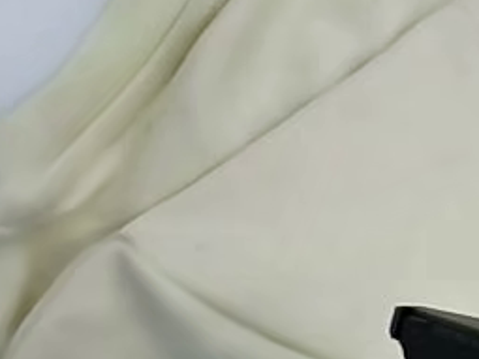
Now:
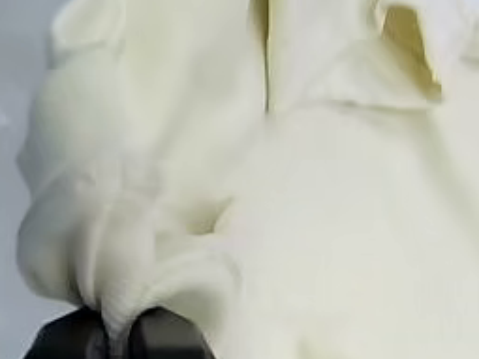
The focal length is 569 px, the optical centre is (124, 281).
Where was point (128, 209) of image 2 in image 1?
moved
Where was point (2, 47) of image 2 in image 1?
out of view
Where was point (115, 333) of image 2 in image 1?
on the gripper
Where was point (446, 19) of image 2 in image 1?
out of view
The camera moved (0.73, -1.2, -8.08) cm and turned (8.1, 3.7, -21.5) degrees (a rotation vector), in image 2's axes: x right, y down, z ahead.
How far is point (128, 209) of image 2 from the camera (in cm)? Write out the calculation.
In image 1: it moved, so can't triangulate
Depth ≈ 9.1 cm
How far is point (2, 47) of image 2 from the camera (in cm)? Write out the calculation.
In image 1: out of view, so can't triangulate
Depth ≈ 24.8 cm
